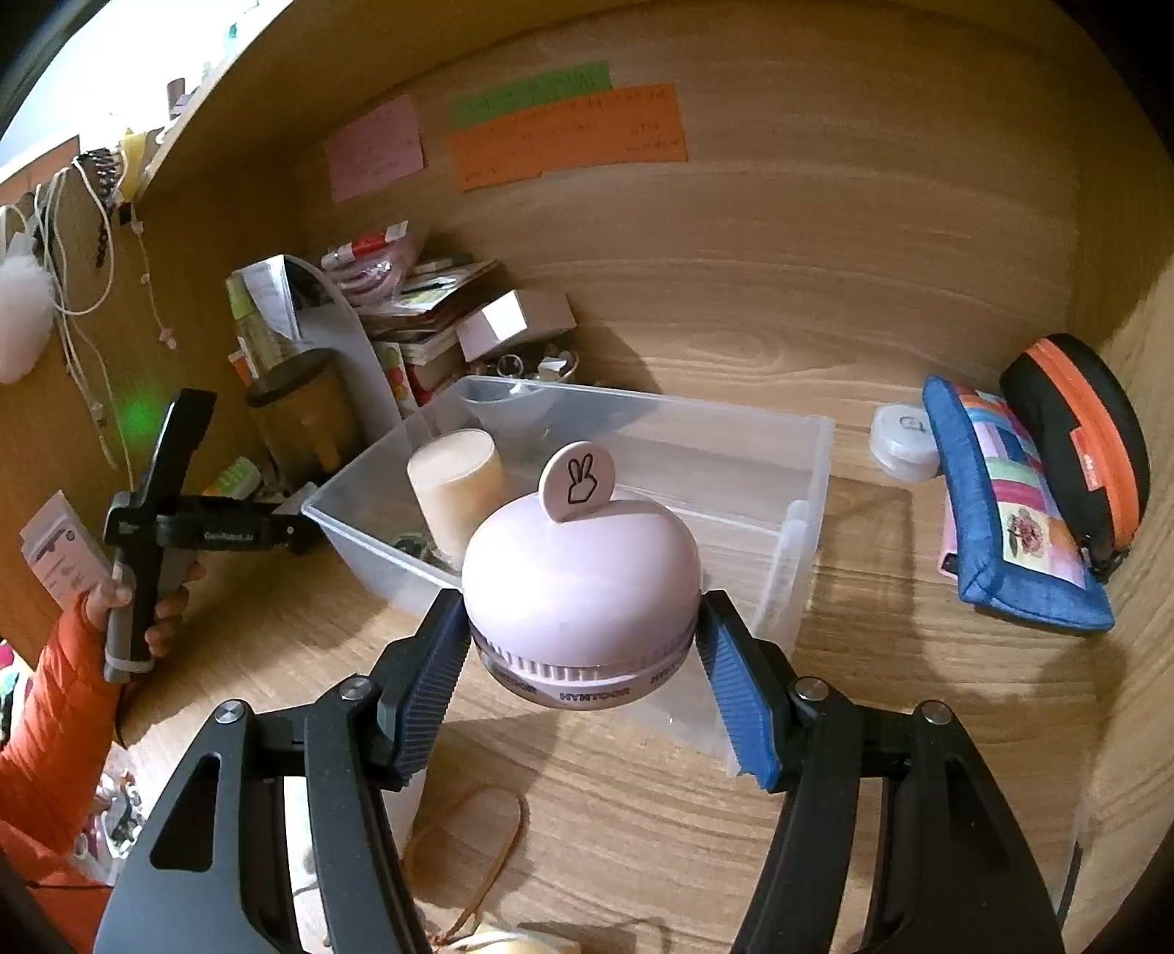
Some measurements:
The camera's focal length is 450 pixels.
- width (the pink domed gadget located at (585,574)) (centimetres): 5.8
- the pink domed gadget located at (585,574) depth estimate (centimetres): 9.3
